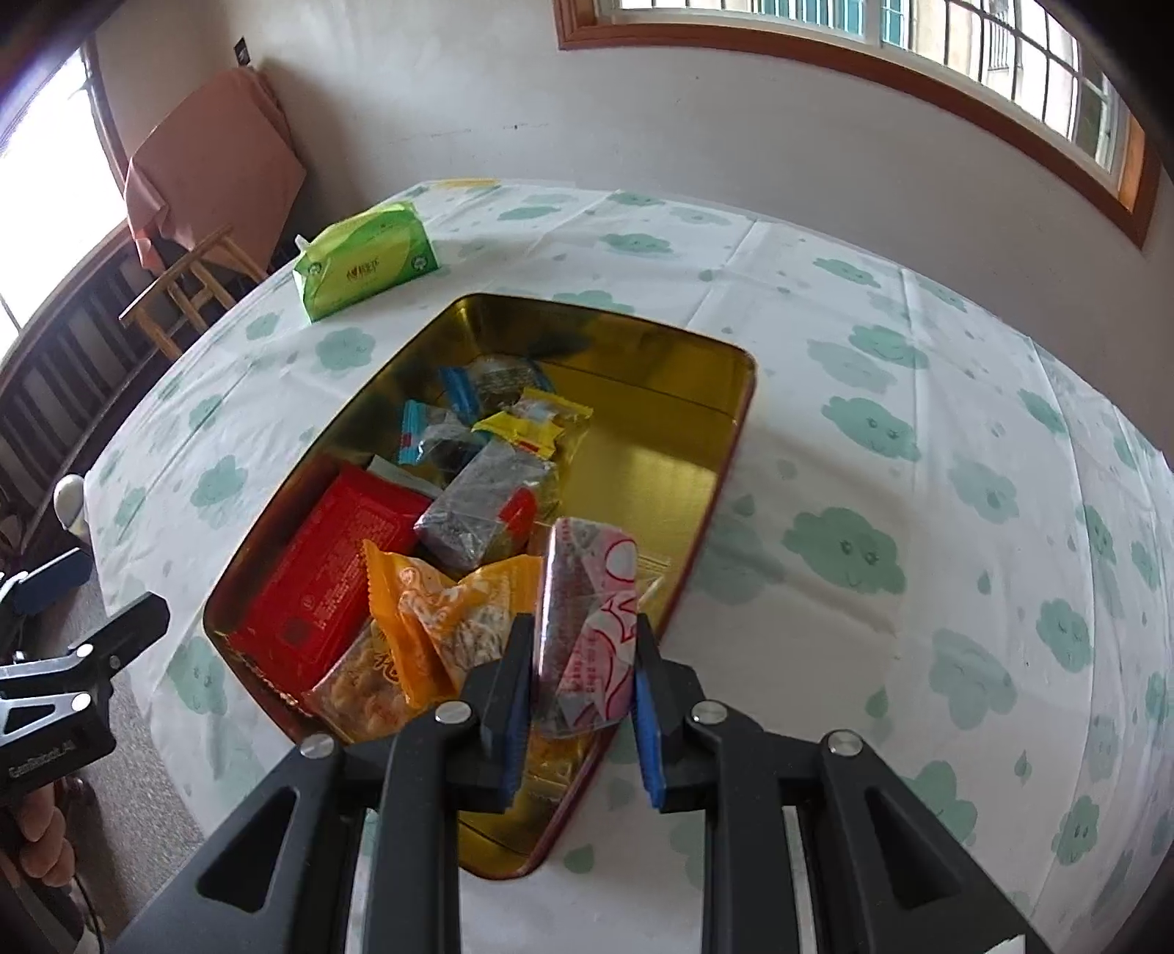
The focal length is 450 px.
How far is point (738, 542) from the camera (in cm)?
20.0
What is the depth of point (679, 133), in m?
0.815
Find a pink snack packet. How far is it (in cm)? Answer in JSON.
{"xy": [585, 647], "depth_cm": 9.6}
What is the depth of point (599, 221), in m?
0.395
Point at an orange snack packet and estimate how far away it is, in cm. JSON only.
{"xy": [442, 627], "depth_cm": 13.4}
